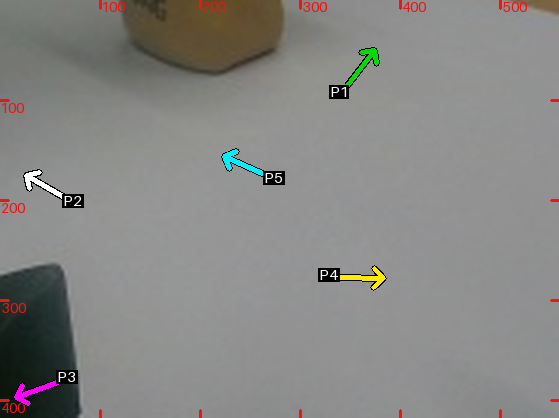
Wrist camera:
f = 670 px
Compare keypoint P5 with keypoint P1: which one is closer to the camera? keypoint P5
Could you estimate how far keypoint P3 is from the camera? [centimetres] 7.8
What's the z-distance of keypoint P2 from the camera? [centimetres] 26.3
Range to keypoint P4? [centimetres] 21.1
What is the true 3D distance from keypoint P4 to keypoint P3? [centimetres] 14.8
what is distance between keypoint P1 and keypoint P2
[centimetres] 18.5
